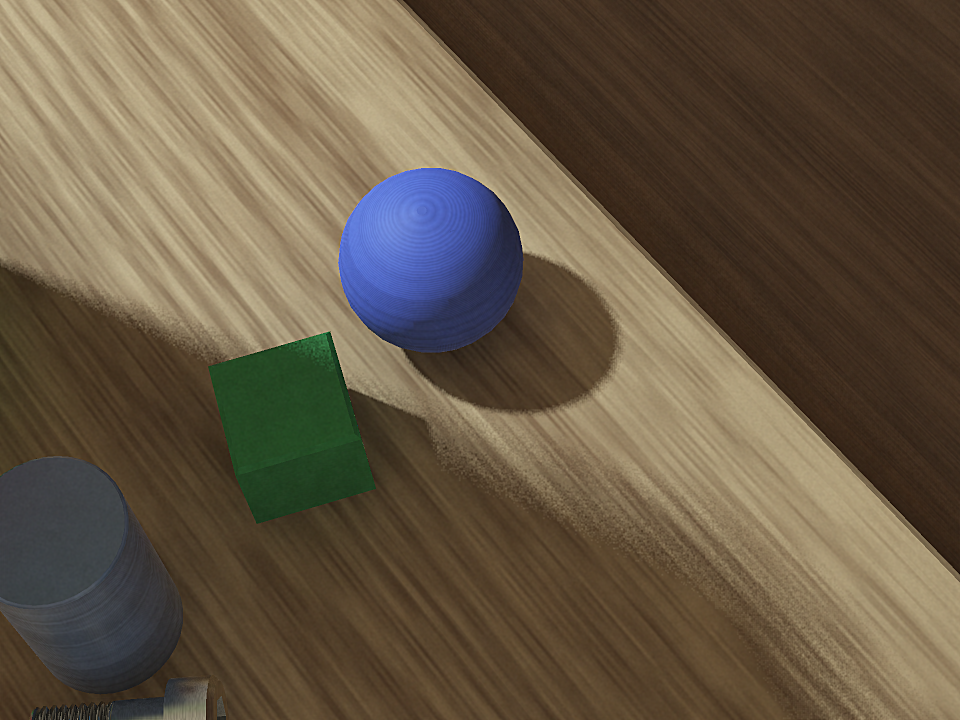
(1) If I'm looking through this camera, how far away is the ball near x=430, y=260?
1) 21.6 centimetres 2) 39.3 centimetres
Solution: 2
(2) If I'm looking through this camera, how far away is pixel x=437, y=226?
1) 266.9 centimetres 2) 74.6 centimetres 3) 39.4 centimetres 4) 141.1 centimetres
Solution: 3
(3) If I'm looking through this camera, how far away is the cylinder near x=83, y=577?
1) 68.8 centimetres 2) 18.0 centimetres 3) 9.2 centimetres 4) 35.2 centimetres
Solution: 4
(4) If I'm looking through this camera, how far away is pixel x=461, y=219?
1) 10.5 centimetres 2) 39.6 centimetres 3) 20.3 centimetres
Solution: 2
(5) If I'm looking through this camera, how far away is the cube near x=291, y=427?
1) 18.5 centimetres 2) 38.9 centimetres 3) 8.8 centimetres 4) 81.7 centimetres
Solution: 2
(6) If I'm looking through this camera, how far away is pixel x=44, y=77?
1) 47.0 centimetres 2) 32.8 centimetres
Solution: 1
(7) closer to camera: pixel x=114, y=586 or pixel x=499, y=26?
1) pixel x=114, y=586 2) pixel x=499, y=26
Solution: 1
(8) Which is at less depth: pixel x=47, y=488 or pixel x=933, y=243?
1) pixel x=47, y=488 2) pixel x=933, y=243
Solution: 1
